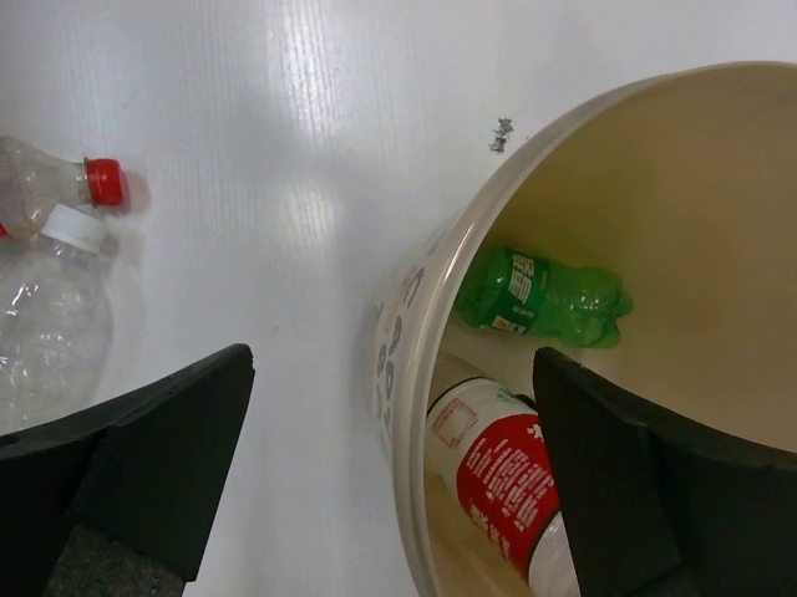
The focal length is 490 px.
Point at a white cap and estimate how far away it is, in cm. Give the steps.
Location: (70, 226)
Opposite edges: (69, 243), (81, 212)
Apparent span = sqrt((81 - 69)**2 + (243 - 212)**2) = 33 px
Actual span ~ 2.0 cm
Depth = focal length * actual span / apparent span = 490 * 2.0 / 33 = 29.7 cm
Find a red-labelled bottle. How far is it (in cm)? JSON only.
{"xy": [37, 180], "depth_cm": 28.8}
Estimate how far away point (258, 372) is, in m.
0.349
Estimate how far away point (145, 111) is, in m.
0.333
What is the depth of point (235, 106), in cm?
34.5
